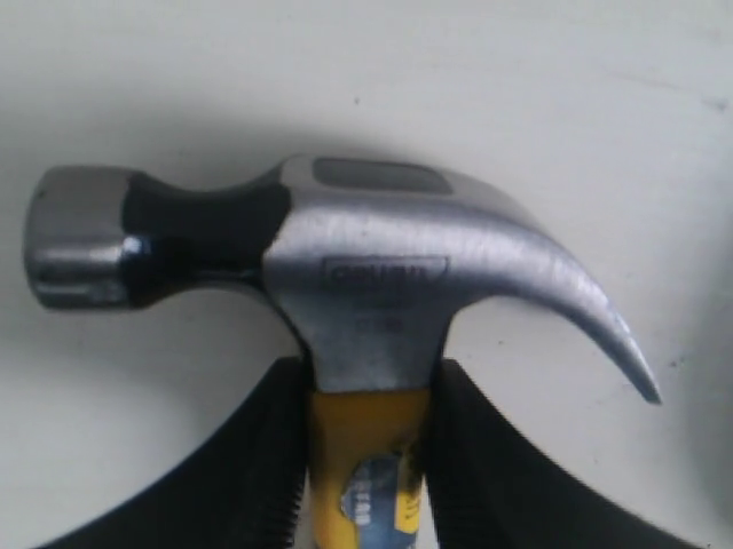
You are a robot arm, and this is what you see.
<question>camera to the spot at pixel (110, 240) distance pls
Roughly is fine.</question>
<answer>3in</answer>
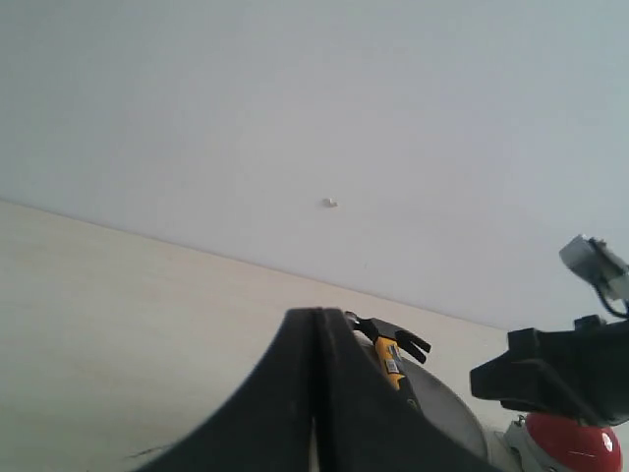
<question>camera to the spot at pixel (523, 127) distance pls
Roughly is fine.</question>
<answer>26in</answer>
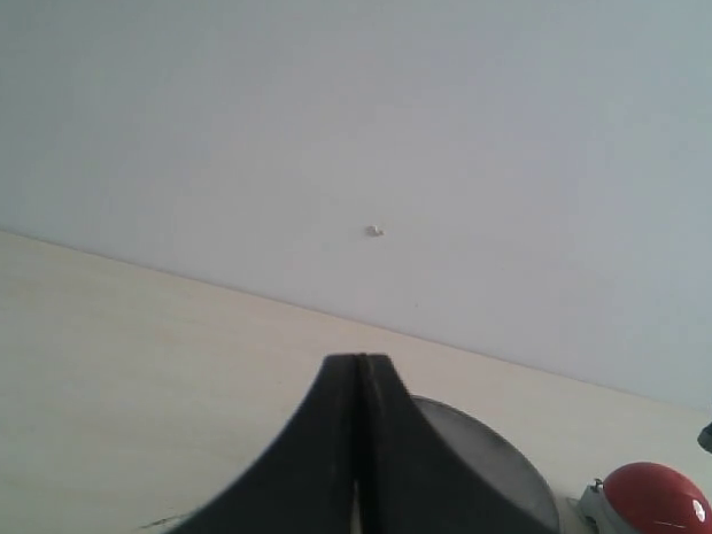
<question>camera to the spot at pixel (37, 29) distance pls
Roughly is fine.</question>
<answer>22in</answer>
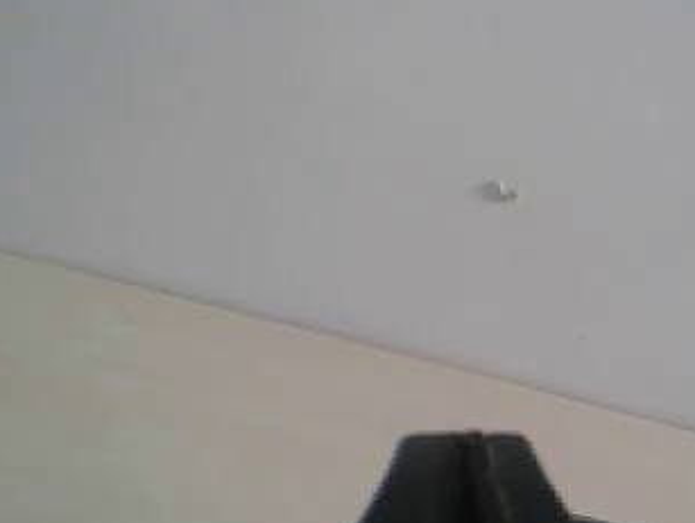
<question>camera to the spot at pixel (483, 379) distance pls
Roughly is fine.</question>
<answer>29in</answer>
